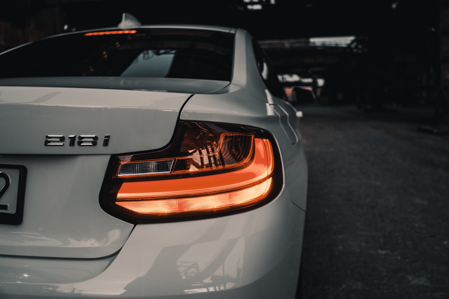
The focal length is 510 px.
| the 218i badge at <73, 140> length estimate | 13.0 cm |
